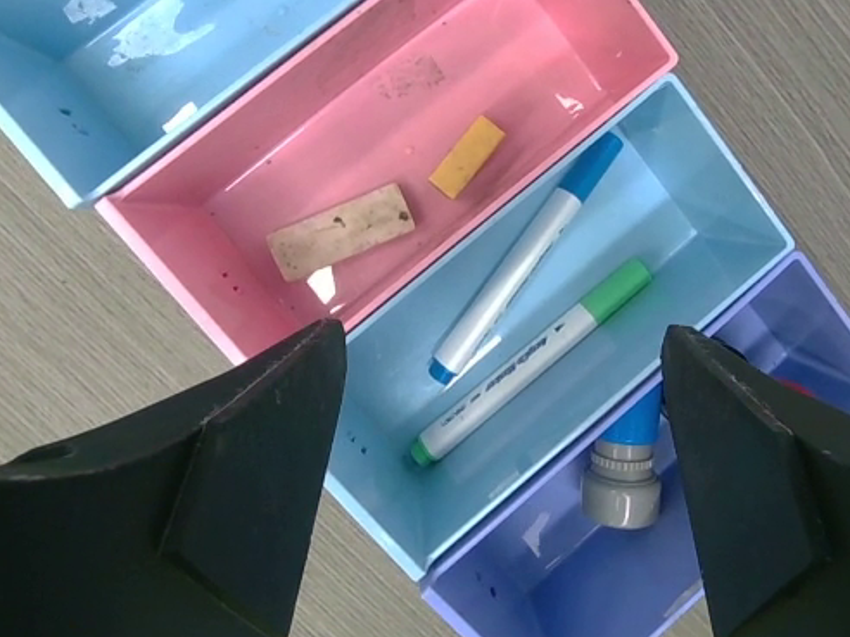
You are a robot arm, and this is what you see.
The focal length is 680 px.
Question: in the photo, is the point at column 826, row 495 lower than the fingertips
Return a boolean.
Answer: True

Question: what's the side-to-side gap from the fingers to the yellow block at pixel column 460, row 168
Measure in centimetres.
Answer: Left by 1.8 cm

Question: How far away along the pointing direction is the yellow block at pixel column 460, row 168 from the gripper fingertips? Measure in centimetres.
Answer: Roughly 10.6 cm

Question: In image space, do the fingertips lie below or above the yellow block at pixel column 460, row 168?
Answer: Below

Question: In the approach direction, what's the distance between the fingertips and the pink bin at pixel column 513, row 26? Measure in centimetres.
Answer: Roughly 16.6 cm

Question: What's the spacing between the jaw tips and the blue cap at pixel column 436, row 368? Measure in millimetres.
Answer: Roughly 127 mm

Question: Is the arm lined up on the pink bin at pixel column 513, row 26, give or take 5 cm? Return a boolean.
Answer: True

